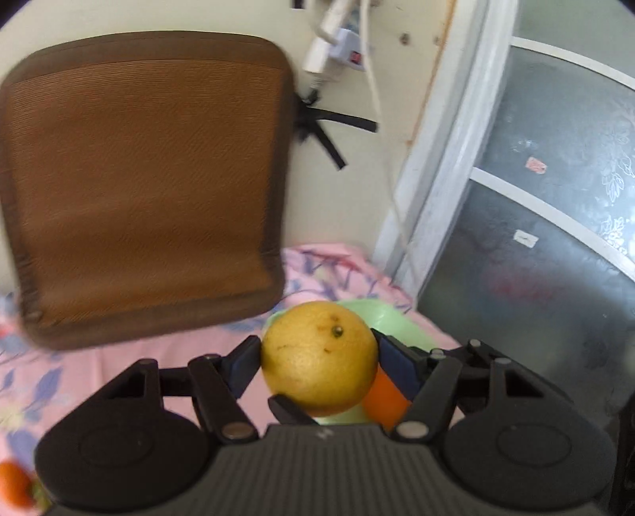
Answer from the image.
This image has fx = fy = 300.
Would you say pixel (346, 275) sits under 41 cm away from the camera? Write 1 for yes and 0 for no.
0
